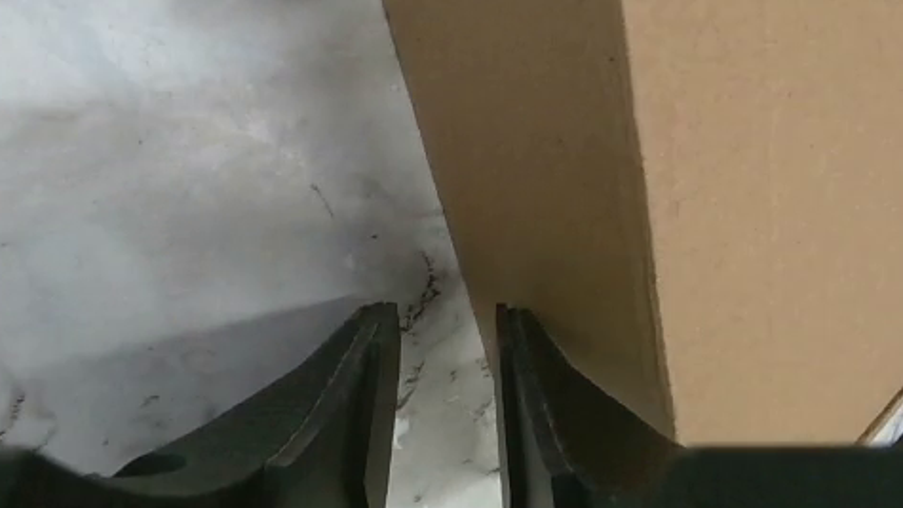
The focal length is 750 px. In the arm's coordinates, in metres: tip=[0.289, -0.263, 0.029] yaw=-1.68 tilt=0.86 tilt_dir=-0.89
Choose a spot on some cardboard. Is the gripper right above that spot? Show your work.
Cardboard: at (736, 29)
Where the gripper would land: (406, 303)
Error right in the image ≈ 0.015 m
Error up in the image ≈ 0.058 m
Image right, in the arm's axes = (cos(yaw), sin(yaw)) = (cos(-1.68), sin(-1.68)) = (-0.109, -0.994)
Image up, in the arm's axes = (-sin(yaw), cos(yaw)) = (0.994, -0.109)
Move = error right · image right + error up · image up = 0.015 · (-0.109, -0.994) + 0.058 · (0.994, -0.109) = (0.056, -0.021) m
Goal = tip + move = (0.289, -0.263) + (0.056, -0.021) = (0.345, -0.284) m
Length of the move = √(0.056² + (-0.021)²) = 0.060 m
Lined up (within 0.02 m)? 0.060 ≥ 0.02, so no
